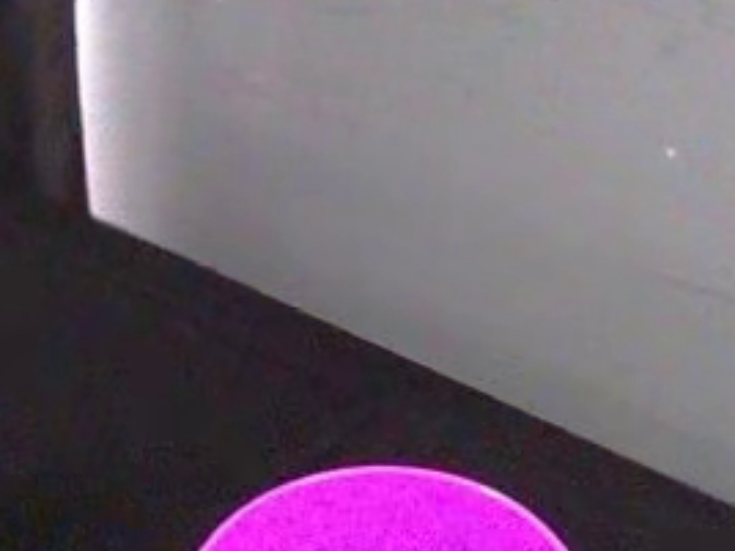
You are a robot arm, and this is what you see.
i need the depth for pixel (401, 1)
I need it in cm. That's 82.2 centimetres.
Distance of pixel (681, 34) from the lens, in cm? Maybe 71.0 centimetres.
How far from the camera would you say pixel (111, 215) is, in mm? The camera is 1107 millimetres from pixel (111, 215).
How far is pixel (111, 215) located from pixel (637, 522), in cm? They're about 78.0 centimetres apart.
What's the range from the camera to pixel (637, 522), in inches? Approximately 17.4 inches.
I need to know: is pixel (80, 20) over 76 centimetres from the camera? yes
